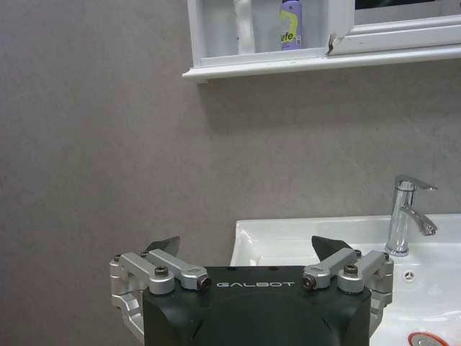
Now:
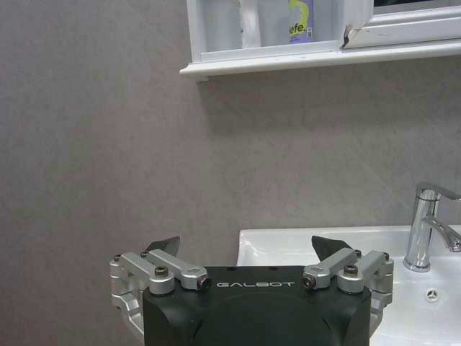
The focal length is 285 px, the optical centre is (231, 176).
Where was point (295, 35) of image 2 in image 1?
[286, 43]
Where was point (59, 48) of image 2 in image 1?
[69, 53]
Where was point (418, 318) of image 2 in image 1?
[398, 297]
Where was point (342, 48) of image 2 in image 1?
[327, 55]
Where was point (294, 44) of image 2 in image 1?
[285, 50]
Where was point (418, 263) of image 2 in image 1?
[398, 248]
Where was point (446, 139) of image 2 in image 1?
[423, 136]
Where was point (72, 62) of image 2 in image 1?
[81, 65]
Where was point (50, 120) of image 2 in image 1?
[60, 119]
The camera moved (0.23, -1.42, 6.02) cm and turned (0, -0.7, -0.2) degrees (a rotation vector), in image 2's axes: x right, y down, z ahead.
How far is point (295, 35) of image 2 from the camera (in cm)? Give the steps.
Match in image 1: (286, 43)
Lens distortion: small
With the camera's turn undone = (286, 43) rotated by (0, 0.7, 0.2) degrees = (290, 43)
Disparity in y = 43 − 35 = 8 px, too small to triangulate
Depth by eye ≈ 53.0 cm
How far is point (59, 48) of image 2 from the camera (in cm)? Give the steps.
Match in image 1: (69, 53)
Lens distortion: small
With the camera's turn undone = (69, 53) rotated by (0, 0.7, 0.2) degrees = (74, 53)
Disparity in x = 74 − 59 = 15 px
Pixels from centre = 74 − 231 = -157 px
Depth = (focal length × move right − pixels from centre × move ahead) ÷ disparity = (285 × 0.23 − (-157) × 6.02) ÷ 15 = (65.55 − (-945.14)) ÷ 15 = 1010.69 ÷ 15 = 67.4 cm
